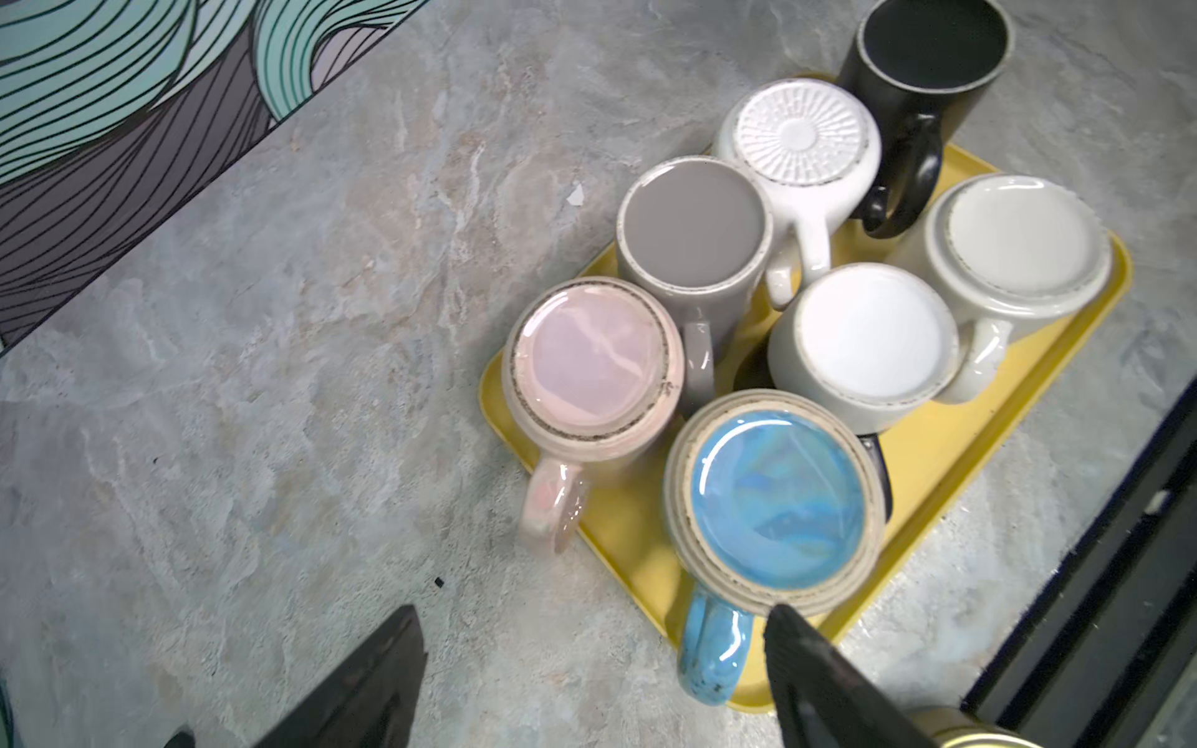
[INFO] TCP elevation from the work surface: 18.9 cm
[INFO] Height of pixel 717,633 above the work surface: 10.0 cm
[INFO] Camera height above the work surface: 29.3 cm
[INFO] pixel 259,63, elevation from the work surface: 2.7 cm
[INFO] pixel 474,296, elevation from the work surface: 0.0 cm
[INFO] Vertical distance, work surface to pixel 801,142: 9.0 cm
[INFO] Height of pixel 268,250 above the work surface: 0.0 cm
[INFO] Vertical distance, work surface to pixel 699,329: 8.8 cm
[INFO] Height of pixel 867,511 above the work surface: 11.6 cm
